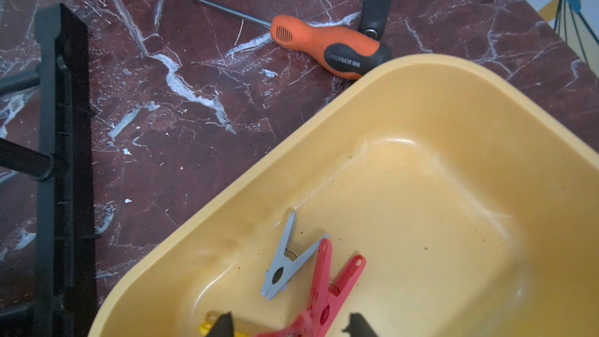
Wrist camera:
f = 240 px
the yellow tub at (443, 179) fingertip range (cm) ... 14.4
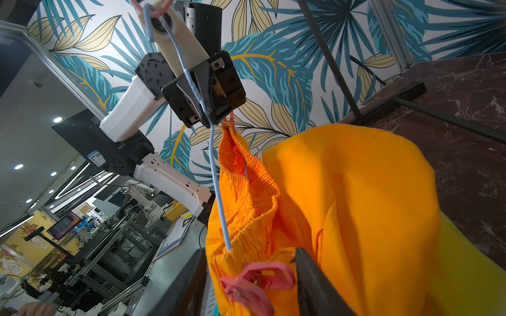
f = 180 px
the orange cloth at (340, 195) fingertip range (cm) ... 13.9
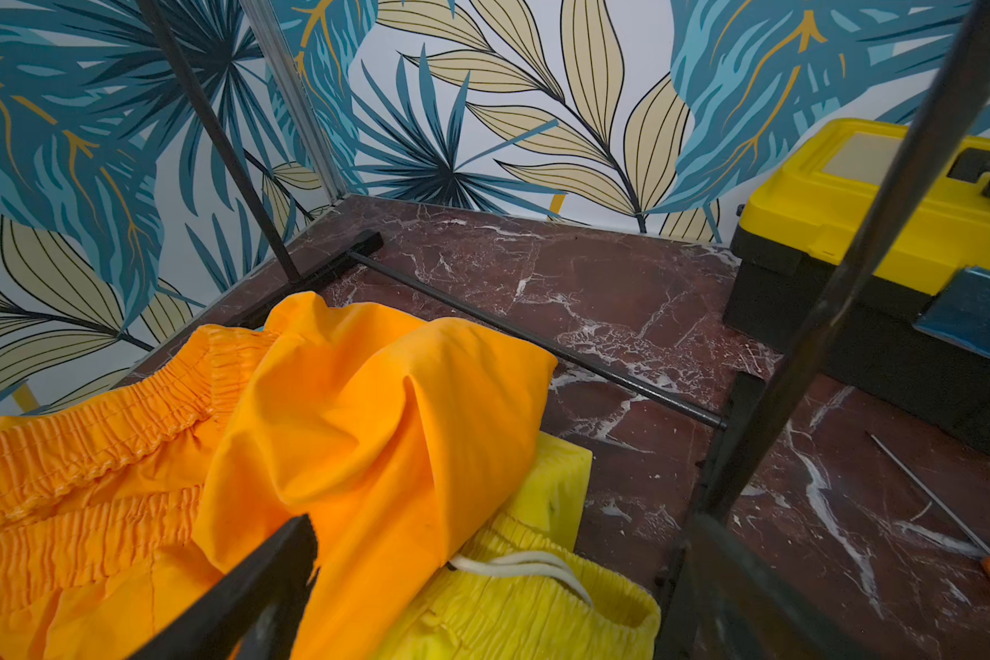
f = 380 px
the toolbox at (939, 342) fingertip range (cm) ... 40.6
